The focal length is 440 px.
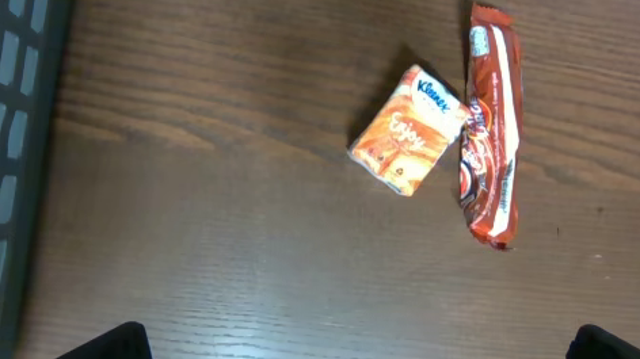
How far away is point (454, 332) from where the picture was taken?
30.9cm

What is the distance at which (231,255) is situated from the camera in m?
0.31

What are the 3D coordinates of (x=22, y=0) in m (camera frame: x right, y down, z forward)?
(-0.151, -0.091, 0.239)

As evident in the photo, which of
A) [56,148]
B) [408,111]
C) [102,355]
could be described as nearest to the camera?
[102,355]

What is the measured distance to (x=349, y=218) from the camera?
1.020 feet

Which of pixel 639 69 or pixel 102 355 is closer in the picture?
pixel 102 355

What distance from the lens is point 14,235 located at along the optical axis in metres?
0.27

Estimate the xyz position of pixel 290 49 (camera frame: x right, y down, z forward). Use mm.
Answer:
(-20, -92, 316)

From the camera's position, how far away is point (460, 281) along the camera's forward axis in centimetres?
31.1

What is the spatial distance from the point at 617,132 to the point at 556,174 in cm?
6.1

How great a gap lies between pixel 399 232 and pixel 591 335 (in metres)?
0.23

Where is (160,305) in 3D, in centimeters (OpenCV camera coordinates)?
(-10.7, 8.5, 30.3)

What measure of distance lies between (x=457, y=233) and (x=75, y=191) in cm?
26.4

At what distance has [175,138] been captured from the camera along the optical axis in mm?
310

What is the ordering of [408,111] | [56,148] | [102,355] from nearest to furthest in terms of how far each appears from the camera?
[102,355] < [408,111] < [56,148]

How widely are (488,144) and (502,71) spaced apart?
2.03 inches

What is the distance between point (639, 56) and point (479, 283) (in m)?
0.22

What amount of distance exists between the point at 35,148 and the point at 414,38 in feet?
0.85

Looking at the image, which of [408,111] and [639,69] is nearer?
[408,111]

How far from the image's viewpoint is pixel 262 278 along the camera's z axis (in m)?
0.31

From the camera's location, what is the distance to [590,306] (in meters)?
0.31

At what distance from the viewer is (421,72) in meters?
0.28
